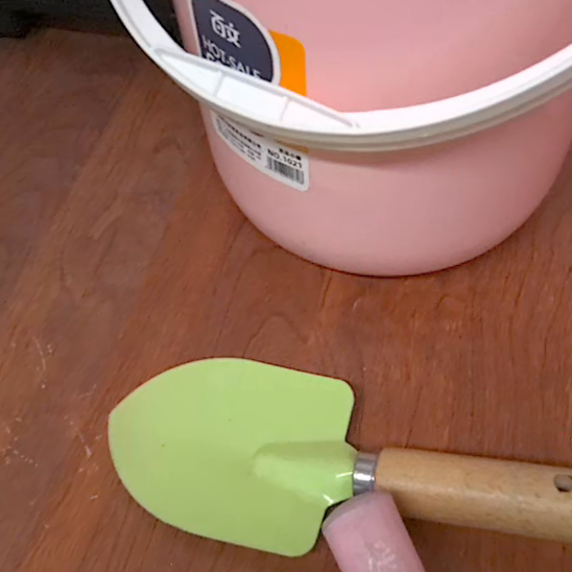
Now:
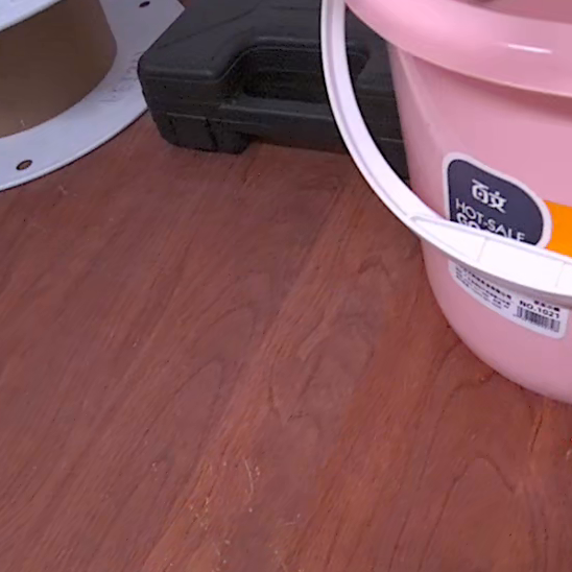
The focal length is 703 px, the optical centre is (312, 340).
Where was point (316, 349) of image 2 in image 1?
[109, 227]
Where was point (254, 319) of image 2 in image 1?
[41, 203]
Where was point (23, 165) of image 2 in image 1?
out of view
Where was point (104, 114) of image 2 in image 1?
out of view
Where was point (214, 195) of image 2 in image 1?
out of view
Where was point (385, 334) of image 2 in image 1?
[180, 209]
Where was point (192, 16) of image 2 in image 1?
out of view
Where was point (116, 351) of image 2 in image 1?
out of view
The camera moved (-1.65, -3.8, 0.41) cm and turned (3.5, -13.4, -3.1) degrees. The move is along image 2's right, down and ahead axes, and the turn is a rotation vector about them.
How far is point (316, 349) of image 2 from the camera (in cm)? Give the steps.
Match in image 1: (109, 227)
Lens distortion: small, but non-square pixels can throw off triangulation
Estimated depth ≈ 36.7 cm
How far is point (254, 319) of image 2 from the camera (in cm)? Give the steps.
Match in image 1: (41, 203)
Lens distortion: small, but non-square pixels can throw off triangulation
Estimated depth ≈ 38.9 cm
